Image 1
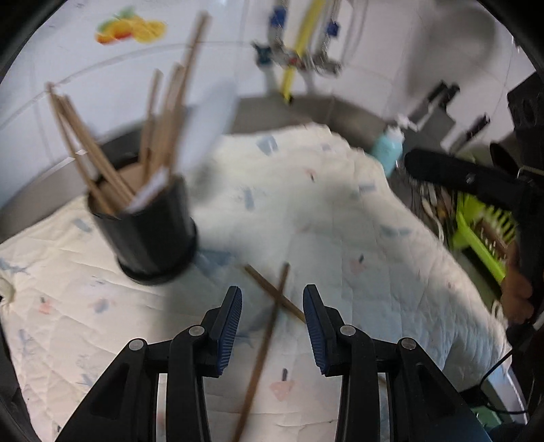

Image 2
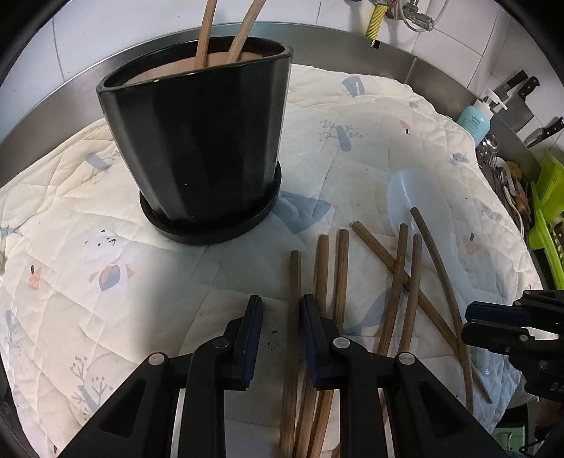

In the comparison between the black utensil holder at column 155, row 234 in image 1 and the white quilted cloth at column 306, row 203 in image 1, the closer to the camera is the black utensil holder.
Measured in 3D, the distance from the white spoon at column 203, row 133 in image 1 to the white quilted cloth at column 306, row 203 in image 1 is 212 millimetres.
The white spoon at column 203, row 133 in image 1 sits 165 millimetres from the camera.
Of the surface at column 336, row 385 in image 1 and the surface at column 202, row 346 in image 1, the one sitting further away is the surface at column 336, row 385 in image 1.
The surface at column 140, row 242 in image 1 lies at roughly 180 millimetres from the camera.
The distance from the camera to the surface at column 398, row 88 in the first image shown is 395 millimetres.
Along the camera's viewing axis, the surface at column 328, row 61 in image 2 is 237 millimetres out.
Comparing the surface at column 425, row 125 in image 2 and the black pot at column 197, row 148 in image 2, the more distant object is the surface at column 425, row 125 in image 2.
